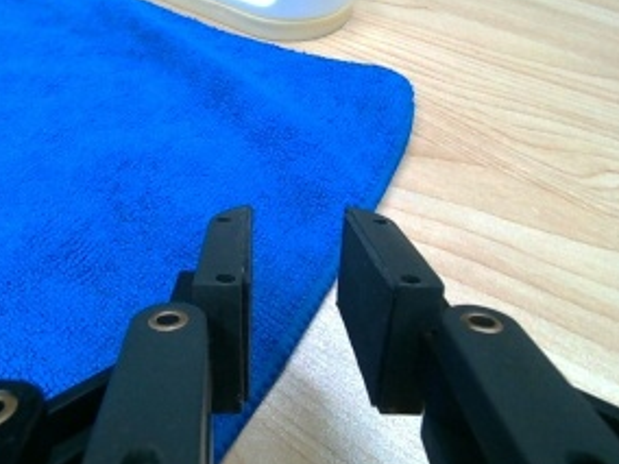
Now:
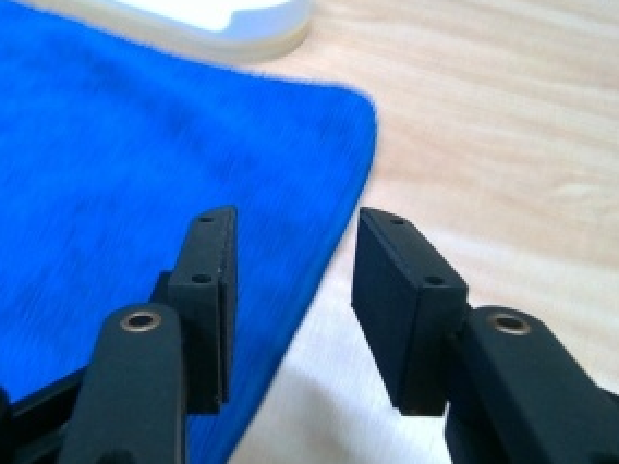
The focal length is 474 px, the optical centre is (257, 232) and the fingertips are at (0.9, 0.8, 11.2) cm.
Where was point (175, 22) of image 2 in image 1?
out of view
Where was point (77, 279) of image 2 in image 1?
[118, 233]
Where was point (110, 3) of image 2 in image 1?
out of view
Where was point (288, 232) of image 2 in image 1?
[323, 202]
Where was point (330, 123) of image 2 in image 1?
[368, 101]
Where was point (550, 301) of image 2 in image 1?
[578, 286]
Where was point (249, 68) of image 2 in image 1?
[291, 45]
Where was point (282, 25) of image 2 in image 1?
[326, 5]
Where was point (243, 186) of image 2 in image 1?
[280, 156]
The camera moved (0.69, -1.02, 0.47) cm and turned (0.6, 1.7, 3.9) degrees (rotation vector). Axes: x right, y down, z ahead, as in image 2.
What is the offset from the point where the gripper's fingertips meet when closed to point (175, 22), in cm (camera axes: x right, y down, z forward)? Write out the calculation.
Match in image 1: out of view, so can't triangulate
Depth by eye ≈ 21.4 cm
Right of the camera = (x − centre x) × depth / focal length = (175 − 257) × 21.4 / 474 = -3.7 cm
Down from the camera = (y − centre y) × depth / focal length = (22 − 232) × 21.4 / 474 = -9.5 cm
Offset = (right, down, depth) − fingertips = (-3.7, -9.5, 21.4) − (0.9, 0.8, 11.2) = (-4.6, -10.3, 10.2) cm
Between the fingers? no
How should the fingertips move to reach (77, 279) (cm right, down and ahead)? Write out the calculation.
Match in image 1: (118, 233)
Lens distortion: small
With the camera's turn undone = (118, 233) rotated by (-0.6, -1.7, -3.9) degrees = (103, 248)
Parallax in y = 248 − 279 = -31 px
Pixels from centre = 248 − 232 = 16 px
Depth = (focal length × move down − pixels from centre × move ahead) / parallax = (474 × (-1.02) − 16 × 0.47) / (-31) = (-483.48 − 7.52) / (-31) = -491 / (-31) = 15.8 cm
Right of the camera = (x − centre x) × depth / focal length = (77 − 257) × 15.8 / 474 = -6.0 cm
Down from the camera = (y − centre y) × depth / focal length = (279 − 232) × 15.8 / 474 = 1.6 cm
Offset = (right, down, depth) − fingertips = (-6.0, 1.6, 15.8) − (0.9, 0.8, 11.2) = (-6.9, 0.8, 4.6) cm
Between the fingers? no
